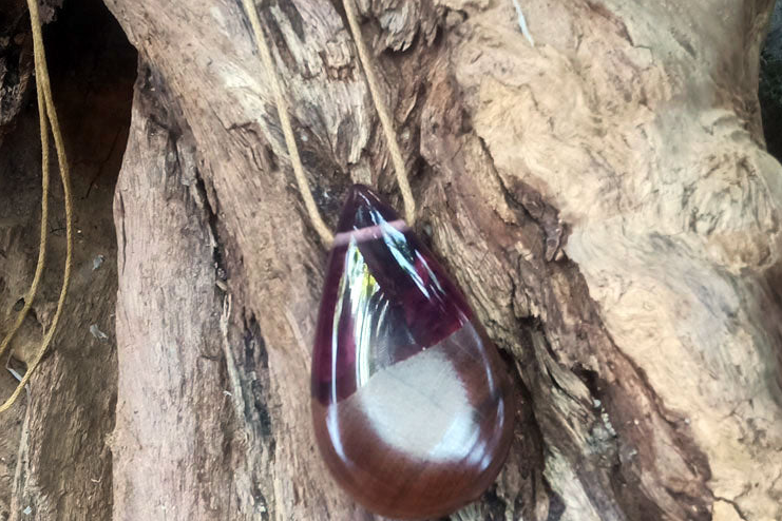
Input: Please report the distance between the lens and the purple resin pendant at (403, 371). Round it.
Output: around 16 cm
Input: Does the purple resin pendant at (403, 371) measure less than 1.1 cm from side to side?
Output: no
